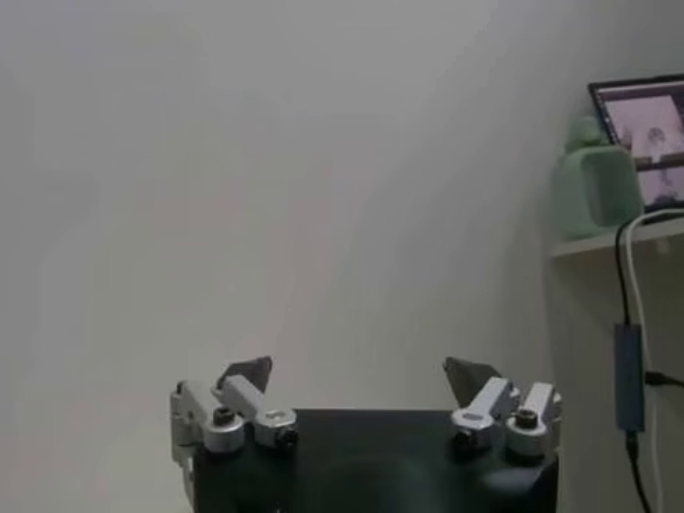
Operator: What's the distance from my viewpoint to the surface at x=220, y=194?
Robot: 0.651 m.
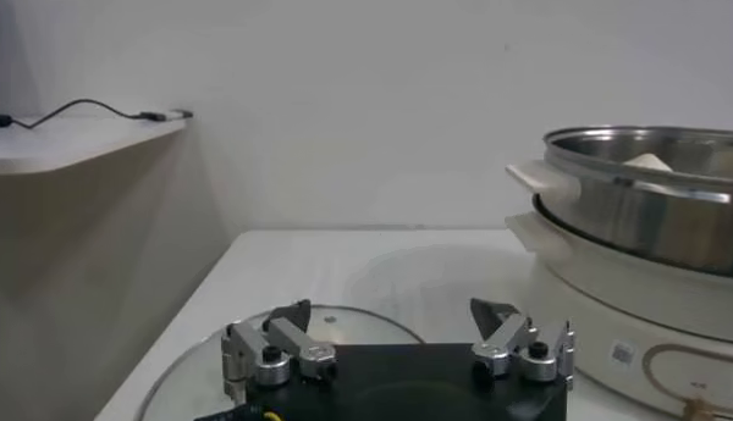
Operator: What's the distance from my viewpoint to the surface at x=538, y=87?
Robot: 0.678 m.
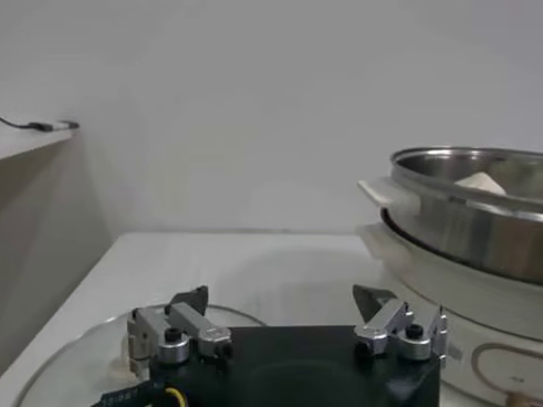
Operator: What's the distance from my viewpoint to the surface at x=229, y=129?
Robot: 0.705 m.
